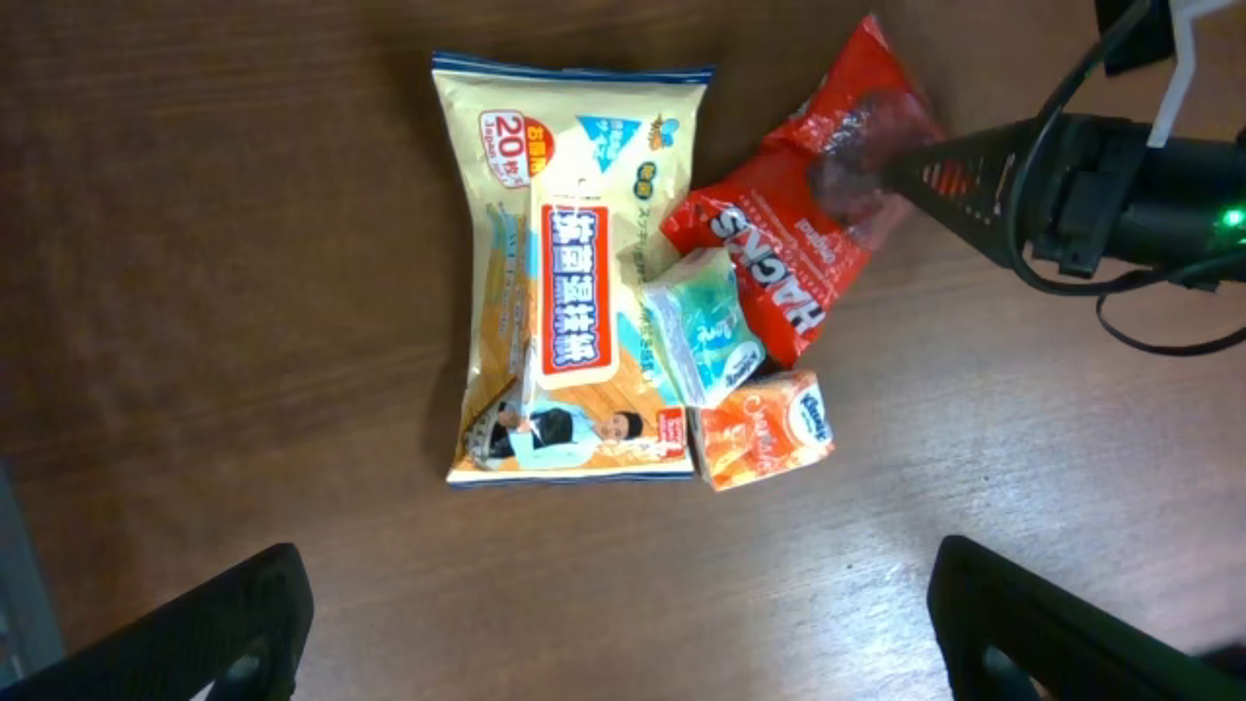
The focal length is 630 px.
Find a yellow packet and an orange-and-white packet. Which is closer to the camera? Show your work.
Yellow packet: pixel (569, 137), depth ≈ 29.7 cm
Orange-and-white packet: pixel (764, 437), depth ≈ 35.3 cm
Comparison: 29.7 < 35.3
Answer: yellow packet
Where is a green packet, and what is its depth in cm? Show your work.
Position in the image: (711, 347)
Edges: (679, 260), (728, 392)
Span in pixels = √((728 − 679)² + (392 − 260)²) = 141 px
Physical span ≈ 7.2 cm
Depth = focal length × physical span ÷ span in pixels = 630 × 7.2 ÷ 141 = 32.2 cm
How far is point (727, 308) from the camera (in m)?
0.323
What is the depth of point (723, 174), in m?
0.369
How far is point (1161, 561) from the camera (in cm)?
44.8
